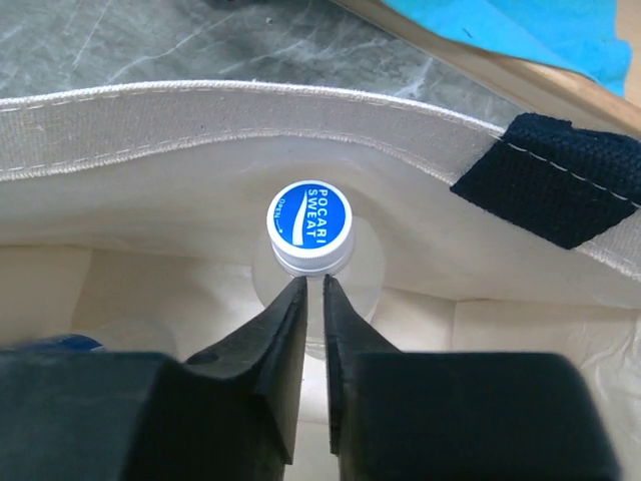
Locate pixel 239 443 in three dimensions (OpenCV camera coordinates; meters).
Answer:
(-0.014, 0.032, 0.061)

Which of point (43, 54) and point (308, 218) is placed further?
point (43, 54)

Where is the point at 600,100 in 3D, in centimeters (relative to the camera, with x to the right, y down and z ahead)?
(21.1, -10.6, 30.2)

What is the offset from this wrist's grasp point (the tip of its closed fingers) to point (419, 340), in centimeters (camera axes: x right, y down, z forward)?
(8.2, 6.7, 18.1)

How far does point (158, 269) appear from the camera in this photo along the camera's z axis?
33.1 centimetres

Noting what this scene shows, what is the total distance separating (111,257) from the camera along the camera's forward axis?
328mm

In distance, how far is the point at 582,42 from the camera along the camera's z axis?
342 mm

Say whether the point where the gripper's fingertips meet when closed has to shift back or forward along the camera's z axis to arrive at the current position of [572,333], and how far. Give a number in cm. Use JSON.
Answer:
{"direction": "forward", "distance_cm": 2.3}

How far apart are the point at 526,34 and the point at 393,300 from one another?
0.234 metres

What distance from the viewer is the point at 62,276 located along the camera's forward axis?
28.4 cm

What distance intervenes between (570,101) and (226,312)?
12.98 inches

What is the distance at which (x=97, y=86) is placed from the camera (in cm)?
35.2

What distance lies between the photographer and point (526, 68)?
306mm

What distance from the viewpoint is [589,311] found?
16.6 centimetres

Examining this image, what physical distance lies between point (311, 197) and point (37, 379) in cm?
10.5

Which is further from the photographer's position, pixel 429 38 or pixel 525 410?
pixel 429 38

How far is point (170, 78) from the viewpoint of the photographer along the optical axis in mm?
352

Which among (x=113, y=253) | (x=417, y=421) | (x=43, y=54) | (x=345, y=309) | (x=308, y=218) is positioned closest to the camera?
(x=417, y=421)

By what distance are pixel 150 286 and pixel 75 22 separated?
252 millimetres

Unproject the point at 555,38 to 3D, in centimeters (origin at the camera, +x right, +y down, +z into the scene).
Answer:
(20.3, -17.8, 34.7)

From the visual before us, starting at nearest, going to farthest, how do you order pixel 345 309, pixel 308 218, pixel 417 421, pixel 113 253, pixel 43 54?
pixel 417 421 < pixel 345 309 < pixel 308 218 < pixel 113 253 < pixel 43 54

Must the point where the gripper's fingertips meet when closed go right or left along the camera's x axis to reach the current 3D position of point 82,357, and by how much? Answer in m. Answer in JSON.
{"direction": "left", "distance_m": 0.017}

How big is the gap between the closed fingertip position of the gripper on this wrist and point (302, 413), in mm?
218

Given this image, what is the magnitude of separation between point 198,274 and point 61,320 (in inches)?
4.00

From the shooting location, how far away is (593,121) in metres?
0.320

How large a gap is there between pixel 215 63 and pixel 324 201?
28.3 centimetres

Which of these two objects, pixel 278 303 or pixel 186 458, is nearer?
pixel 186 458
